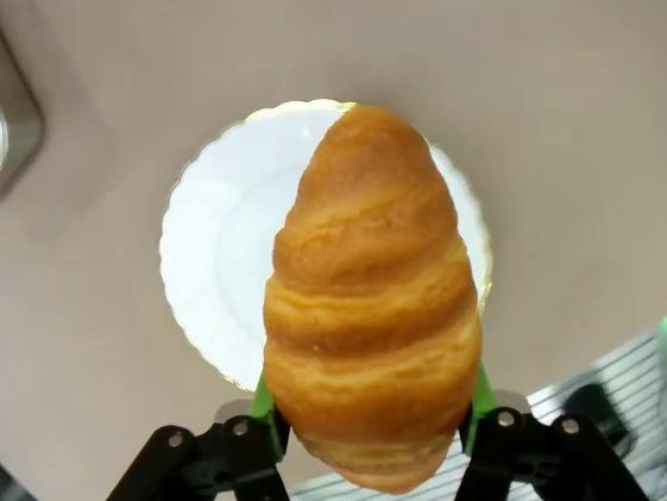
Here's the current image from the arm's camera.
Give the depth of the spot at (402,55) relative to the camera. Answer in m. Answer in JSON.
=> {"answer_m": 0.235}
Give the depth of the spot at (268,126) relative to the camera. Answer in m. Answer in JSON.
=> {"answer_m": 0.245}
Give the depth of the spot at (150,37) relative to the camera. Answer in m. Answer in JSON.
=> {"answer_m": 0.239}
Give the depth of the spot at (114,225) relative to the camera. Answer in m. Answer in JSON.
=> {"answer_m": 0.291}
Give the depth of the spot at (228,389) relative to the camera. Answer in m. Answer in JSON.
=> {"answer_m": 0.340}
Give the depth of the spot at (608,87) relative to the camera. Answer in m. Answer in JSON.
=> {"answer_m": 0.227}
